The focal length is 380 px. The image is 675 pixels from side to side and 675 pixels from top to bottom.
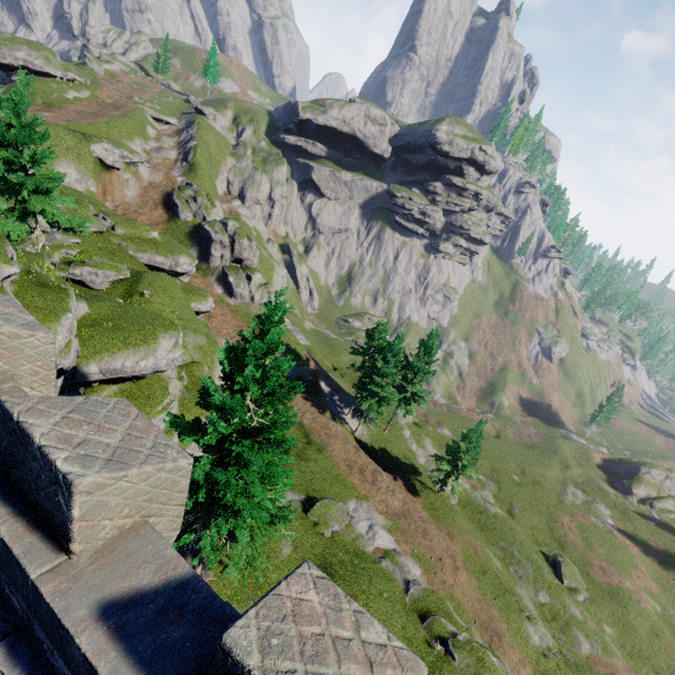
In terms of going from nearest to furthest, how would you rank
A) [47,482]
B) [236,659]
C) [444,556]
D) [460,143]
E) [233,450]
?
[236,659]
[47,482]
[233,450]
[444,556]
[460,143]

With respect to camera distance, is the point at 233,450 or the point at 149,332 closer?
the point at 233,450

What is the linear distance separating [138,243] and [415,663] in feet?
129

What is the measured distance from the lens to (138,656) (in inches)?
115

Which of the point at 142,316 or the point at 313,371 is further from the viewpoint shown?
the point at 313,371

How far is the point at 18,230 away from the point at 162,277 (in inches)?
429

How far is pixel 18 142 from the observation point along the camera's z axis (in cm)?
1911

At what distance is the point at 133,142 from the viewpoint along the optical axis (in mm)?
57528

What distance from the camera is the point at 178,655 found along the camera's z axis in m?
3.00

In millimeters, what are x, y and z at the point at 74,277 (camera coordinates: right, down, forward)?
(-18563, -4183, 27309)

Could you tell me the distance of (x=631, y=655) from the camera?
34773 mm

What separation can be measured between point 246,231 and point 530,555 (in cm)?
6108

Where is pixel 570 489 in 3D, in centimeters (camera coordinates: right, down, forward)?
(3750, 2442, 5913)

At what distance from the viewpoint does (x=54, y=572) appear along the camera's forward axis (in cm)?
327

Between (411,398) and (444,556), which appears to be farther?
(411,398)

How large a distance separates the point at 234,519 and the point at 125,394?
11177 millimetres

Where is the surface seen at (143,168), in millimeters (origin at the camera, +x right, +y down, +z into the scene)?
(-27512, -23970, 55062)

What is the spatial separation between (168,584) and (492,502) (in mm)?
54073

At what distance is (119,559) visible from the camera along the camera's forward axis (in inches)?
138

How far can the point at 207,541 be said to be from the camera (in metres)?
14.1

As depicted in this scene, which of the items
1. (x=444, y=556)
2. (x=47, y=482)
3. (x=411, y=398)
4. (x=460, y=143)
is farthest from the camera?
(x=460, y=143)

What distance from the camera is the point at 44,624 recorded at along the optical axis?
10.6 ft

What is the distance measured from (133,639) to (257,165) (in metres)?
78.8
